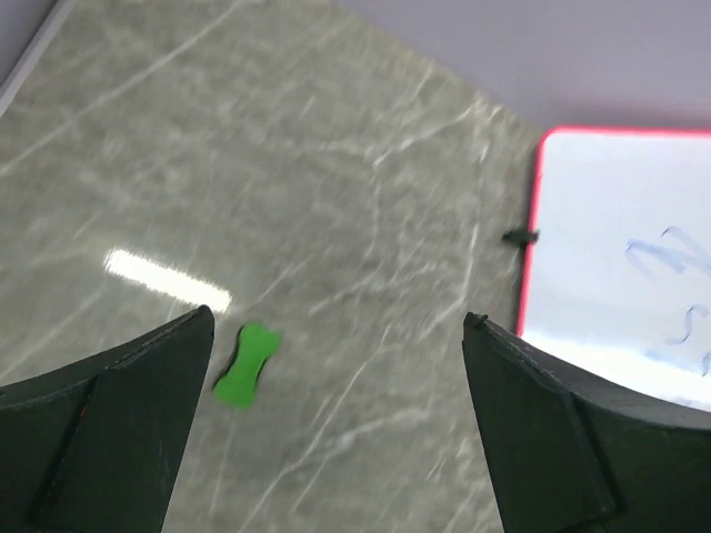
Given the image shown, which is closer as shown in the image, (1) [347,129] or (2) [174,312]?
(2) [174,312]

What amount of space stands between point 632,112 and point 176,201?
0.514m

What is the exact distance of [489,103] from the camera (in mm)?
548

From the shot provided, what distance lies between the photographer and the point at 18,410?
65 mm

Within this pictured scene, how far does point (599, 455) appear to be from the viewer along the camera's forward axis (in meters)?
0.065

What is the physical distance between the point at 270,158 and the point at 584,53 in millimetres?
347

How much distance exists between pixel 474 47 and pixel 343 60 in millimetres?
151

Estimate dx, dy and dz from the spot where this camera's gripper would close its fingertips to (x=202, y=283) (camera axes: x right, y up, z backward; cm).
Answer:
(-13.4, 0.4, -25.3)

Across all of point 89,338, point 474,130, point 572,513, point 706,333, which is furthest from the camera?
point 474,130

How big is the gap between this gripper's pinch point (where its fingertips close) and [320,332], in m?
0.290

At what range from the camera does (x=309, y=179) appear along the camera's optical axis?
0.452m

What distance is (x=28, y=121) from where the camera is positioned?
37.1cm

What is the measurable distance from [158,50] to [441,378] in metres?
0.440

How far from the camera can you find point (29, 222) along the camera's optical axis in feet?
1.186

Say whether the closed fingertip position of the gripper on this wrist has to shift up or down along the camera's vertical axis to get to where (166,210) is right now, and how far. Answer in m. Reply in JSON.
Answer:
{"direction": "up", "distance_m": 0.072}

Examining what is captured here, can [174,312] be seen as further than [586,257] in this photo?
No

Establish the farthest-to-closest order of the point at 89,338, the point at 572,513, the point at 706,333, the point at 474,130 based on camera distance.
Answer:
the point at 474,130
the point at 706,333
the point at 89,338
the point at 572,513

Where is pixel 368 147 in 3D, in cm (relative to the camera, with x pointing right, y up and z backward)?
(1.6, 13.5, -48.1)

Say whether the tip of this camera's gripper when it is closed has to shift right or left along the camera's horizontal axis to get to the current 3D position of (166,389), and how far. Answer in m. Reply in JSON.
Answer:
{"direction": "left", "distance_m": 0.043}

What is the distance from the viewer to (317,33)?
18.82 inches

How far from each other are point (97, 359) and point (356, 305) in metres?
0.360

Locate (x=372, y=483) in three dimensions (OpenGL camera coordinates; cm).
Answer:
(1.9, -21.4, -43.2)

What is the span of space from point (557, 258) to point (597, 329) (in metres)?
0.088

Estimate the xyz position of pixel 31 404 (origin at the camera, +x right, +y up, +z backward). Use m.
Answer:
(-0.051, -0.022, -0.068)

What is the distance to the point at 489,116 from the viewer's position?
0.546 m

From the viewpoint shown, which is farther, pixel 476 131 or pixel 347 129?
pixel 476 131

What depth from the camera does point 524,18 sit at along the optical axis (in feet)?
1.438
